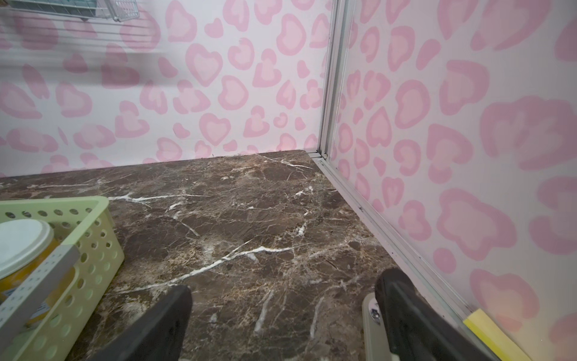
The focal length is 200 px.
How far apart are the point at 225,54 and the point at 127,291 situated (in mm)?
430

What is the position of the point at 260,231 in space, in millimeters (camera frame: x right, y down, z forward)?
(-39, 71, 300)

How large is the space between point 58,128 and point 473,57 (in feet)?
2.37

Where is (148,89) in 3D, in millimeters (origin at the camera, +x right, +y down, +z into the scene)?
(-293, -181, 429)

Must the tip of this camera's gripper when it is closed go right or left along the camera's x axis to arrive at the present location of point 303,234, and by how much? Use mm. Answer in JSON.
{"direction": "right", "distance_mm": 25}

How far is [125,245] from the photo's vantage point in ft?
0.89

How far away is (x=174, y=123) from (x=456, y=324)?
1.913 feet

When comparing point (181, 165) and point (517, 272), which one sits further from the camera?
point (181, 165)

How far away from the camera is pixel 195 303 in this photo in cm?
21.4

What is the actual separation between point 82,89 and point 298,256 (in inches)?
20.18

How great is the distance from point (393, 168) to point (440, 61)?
16.8cm

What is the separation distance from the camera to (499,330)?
0.23m

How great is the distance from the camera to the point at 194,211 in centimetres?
33.1

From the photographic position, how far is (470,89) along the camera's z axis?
0.25m

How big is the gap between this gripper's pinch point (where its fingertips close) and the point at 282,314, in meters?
0.14

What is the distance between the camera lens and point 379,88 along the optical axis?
0.39m

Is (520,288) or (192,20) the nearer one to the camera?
(520,288)

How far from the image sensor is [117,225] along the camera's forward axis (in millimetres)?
300

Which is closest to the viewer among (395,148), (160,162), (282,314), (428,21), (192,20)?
(282,314)

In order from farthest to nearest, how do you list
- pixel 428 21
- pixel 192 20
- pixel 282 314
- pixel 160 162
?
pixel 160 162
pixel 192 20
pixel 428 21
pixel 282 314

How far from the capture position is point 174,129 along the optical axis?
477 mm

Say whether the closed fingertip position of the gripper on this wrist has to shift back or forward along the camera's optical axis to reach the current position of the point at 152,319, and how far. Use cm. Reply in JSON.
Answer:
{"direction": "back", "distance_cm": 2.3}

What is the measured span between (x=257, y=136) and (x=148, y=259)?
36.5 cm

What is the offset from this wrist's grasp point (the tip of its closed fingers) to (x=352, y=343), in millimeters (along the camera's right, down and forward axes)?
(62, 92, 95)

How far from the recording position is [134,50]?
39.5 centimetres

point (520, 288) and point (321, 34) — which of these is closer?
point (520, 288)

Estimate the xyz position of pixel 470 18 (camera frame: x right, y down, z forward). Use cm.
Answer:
(22.5, -18.4, 24.6)
